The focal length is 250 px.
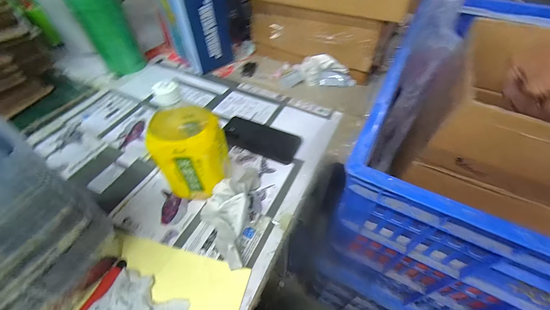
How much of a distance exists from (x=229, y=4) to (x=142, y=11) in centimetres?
34.1

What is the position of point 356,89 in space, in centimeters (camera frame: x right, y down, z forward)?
(20.7, -16.7, 63.8)

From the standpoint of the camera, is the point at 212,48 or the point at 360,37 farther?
the point at 212,48

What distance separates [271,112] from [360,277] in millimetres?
462

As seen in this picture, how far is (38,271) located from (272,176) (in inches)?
12.66

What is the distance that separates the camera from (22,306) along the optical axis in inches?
10.06

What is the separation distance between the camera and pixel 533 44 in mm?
349

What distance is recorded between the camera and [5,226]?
216 mm

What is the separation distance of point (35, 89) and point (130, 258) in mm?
534

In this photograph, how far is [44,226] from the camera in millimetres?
244

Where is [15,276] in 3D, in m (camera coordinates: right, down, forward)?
(-0.246, 0.115, 0.239)

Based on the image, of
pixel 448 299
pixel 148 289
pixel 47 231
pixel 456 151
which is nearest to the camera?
pixel 47 231

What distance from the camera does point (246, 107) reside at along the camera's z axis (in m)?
0.585

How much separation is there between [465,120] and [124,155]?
57.8cm

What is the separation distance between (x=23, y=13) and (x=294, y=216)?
0.846 metres

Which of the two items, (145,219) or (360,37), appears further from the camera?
(360,37)

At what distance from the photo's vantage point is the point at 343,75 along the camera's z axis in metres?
0.633

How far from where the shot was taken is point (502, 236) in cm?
29.5

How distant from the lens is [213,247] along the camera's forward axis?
0.376 metres

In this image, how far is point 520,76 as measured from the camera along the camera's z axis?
0.374 m

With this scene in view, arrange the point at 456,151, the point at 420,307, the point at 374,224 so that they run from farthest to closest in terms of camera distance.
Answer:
the point at 420,307, the point at 374,224, the point at 456,151

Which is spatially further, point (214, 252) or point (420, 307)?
point (420, 307)

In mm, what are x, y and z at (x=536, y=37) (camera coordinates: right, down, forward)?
(360, -161, 346)
